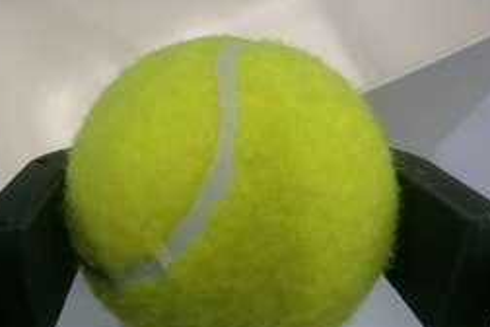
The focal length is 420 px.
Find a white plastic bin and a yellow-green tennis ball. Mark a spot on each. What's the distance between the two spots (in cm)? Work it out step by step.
White plastic bin: pixel (14, 28), depth ≈ 25.8 cm
Yellow-green tennis ball: pixel (232, 191), depth ≈ 6.9 cm
Difference in the image plane ≈ 15.1 cm
Depth difference = 25.8 − 6.9 = 18.9 cm
Distance = √(difference in the image plane² + depth difference²) = √(15.1² + 18.9²) = 24.2 cm
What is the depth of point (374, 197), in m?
0.077
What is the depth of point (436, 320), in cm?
7.8
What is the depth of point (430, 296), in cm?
8.0
